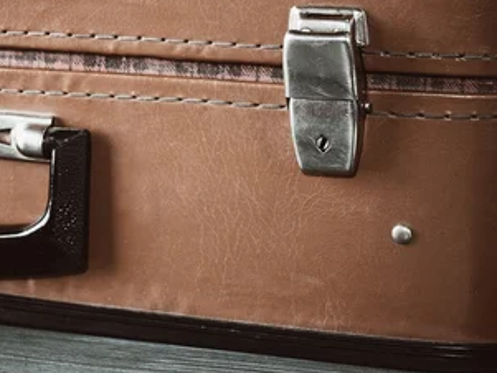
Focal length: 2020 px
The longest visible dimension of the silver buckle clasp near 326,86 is 2.5 inches.
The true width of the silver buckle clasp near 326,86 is 1.2 inches.
